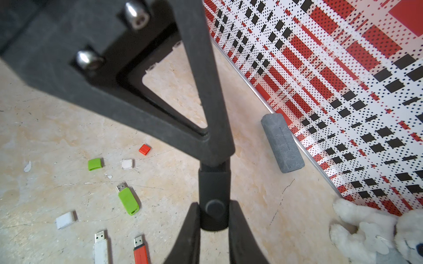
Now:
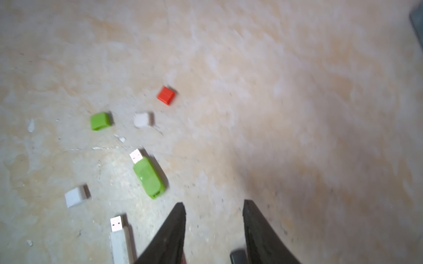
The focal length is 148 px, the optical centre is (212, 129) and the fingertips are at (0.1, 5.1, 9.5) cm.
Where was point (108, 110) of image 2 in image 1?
[101, 157]
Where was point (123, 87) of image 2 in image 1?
[114, 142]
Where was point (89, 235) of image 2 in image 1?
[71, 251]
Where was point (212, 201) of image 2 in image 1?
[169, 214]
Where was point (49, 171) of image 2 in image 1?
[40, 202]
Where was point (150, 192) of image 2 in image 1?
[129, 210]
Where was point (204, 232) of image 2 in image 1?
[163, 235]
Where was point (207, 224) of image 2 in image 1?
[165, 229]
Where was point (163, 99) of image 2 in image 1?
[143, 152]
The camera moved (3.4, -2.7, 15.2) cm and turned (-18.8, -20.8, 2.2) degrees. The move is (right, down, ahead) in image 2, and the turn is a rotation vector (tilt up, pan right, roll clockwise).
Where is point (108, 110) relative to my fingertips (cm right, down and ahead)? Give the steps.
Match in image 1: (101, 157)
Lens distortion: small
With the camera's turn undone = (101, 157) rotated by (18.8, 20.8, -2.2) degrees = (170, 110)
Parallax in x = 170 - 108 = 62 px
Pixels from centre = 170 - 212 = -42 px
Depth = (focal length * move right - pixels from centre * move ahead) / parallax = (148 * 3.4 - (-42) * 15.2) / 62 = (503.2 - (-638.4)) / 62 = 1141.6 / 62 = 18.4 cm
Right of the camera = (x - centre x) * depth / focal length = (108 - 212) * 18.4 / 148 = -12.9 cm
Down from the camera = (y - centre y) * depth / focal length = (110 - 129) * 18.4 / 148 = -2.4 cm
From the fingertips = (right, down, depth) - fingertips = (-12.9, -2.4, 18.4) - (0.1, 5.1, 9.5) = (-13.0, -7.5, 8.9) cm
Is that point where the fingertips would close? no
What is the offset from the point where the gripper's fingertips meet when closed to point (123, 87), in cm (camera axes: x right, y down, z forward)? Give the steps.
Match in image 1: (114, 142)
Lens distortion: small
With the camera's turn undone = (114, 142) rotated by (18.8, 20.8, -2.2) degrees = (177, 96)
Parallax in x = 177 - 123 = 54 px
Pixels from centre = 177 - 212 = -35 px
Depth = (focal length * move right - pixels from centre * move ahead) / parallax = (148 * 3.4 - (-35) * 15.2) / 54 = (503.2 - (-532)) / 54 = 1035.2 / 54 = 19.2 cm
Right of the camera ~ -11.6 cm
Down from the camera ~ -5.2 cm
From the fingertips = (right, down, depth) - fingertips = (-11.6, -5.2, 19.2) - (0.1, 5.1, 9.5) = (-11.7, -10.3, 9.7) cm
Is that point where the fingertips would close? no
